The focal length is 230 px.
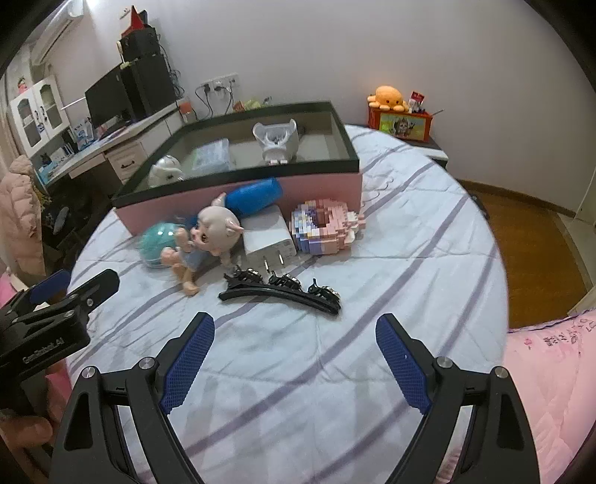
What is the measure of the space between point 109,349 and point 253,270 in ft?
0.52

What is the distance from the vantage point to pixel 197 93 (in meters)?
1.07

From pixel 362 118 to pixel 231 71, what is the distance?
2.672ft

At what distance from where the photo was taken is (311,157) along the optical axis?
293 millimetres

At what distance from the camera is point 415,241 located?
185mm

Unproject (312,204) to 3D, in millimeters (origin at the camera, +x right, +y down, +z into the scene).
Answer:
(17, -45, 199)

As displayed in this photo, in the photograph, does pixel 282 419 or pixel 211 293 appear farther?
pixel 211 293

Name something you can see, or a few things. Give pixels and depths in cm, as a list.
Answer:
- bed [298,353]: 13.9 cm

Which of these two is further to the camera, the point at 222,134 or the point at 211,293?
the point at 222,134

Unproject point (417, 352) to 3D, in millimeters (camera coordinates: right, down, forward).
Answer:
(48, 38, 74)

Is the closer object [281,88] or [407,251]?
[407,251]

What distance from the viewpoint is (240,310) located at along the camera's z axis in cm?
16.5

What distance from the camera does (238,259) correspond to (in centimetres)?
19.4

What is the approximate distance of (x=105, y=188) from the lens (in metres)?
1.77

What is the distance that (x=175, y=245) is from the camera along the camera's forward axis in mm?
193

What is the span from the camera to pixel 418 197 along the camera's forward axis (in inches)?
8.68

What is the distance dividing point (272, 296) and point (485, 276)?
18.6 cm

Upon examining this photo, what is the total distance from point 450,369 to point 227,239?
0.546 ft
